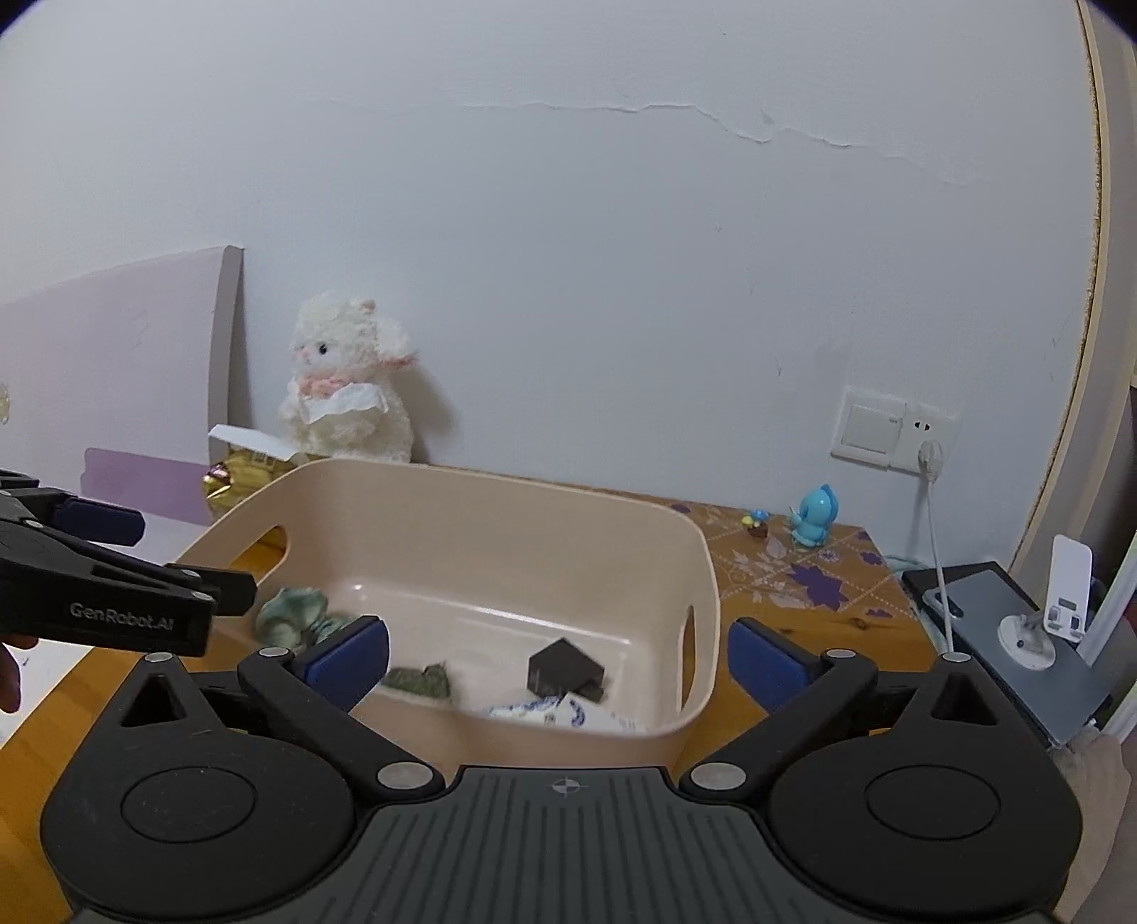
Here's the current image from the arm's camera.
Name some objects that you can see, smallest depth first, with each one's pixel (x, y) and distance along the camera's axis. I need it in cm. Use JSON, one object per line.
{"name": "white and blue packet", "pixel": [570, 711], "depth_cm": 29.1}
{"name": "green cloth", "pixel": [295, 619], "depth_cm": 32.9}
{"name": "beige plastic storage bin", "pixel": [474, 573], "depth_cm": 40.3}
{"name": "white plush sheep", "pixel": [342, 400], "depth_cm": 50.4}
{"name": "blue toy figurine", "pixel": [814, 515], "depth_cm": 55.0}
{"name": "white power plug", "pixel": [930, 456], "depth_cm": 55.4}
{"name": "white wall socket", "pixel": [886, 431], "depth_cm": 57.0}
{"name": "small yellow toy", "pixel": [755, 522], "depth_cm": 57.2}

